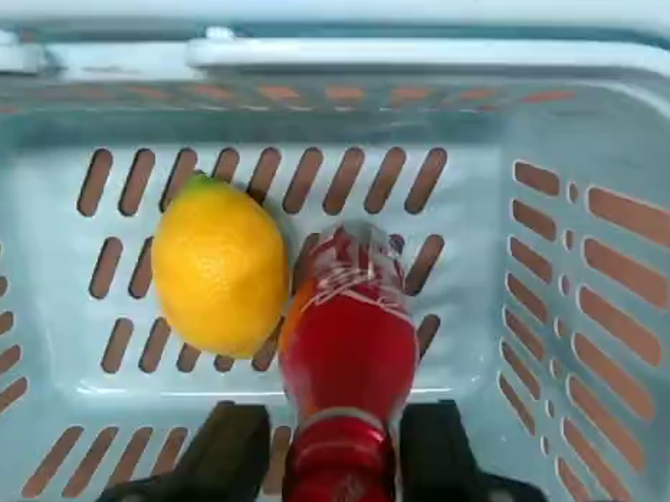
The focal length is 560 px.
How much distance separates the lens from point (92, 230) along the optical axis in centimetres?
30.8

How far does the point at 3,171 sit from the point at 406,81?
0.242 metres

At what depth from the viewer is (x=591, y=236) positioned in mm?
198

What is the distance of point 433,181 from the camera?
0.960ft

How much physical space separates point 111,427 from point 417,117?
23.9 centimetres

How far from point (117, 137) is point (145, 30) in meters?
0.192

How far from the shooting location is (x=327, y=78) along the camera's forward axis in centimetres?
13.0

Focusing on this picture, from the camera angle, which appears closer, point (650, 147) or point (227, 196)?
point (650, 147)

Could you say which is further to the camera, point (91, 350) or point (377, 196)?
point (91, 350)

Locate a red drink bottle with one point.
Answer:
(344, 394)

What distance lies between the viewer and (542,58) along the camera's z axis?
0.113 m

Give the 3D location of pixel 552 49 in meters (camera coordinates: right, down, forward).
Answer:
(0.045, -0.042, 0.112)

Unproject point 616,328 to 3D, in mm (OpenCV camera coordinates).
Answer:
(97, 27, 185)

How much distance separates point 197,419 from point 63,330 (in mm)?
90

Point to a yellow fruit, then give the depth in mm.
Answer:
(219,265), 252 mm

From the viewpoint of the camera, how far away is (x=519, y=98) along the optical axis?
0.549 feet

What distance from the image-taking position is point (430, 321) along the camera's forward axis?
0.314m

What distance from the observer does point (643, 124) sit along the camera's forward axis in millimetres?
143

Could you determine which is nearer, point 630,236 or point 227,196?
point 630,236
